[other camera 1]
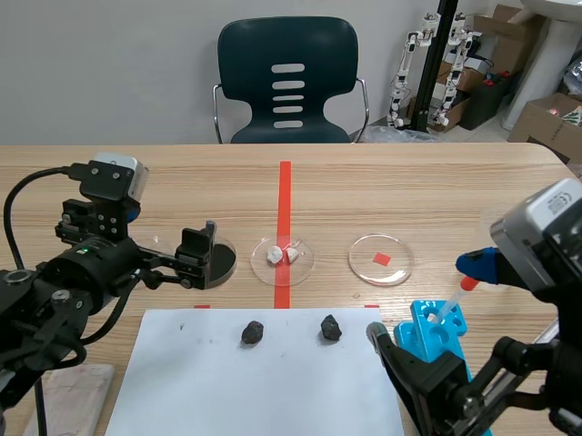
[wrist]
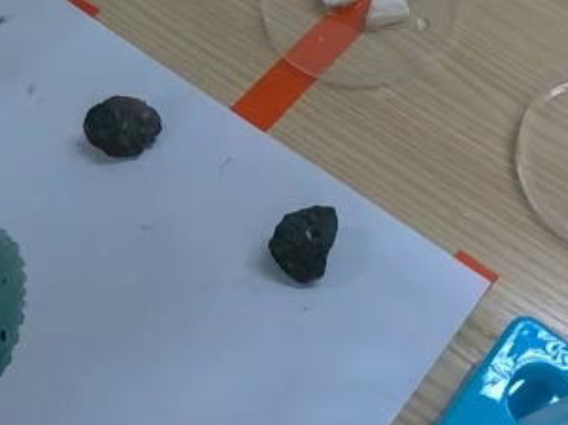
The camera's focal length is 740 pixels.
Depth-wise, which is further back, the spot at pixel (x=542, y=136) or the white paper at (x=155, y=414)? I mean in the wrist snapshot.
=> The spot at pixel (x=542, y=136).
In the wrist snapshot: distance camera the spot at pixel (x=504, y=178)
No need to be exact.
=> About 31 cm.
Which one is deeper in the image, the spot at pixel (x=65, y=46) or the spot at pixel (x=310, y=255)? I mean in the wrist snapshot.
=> The spot at pixel (x=65, y=46).
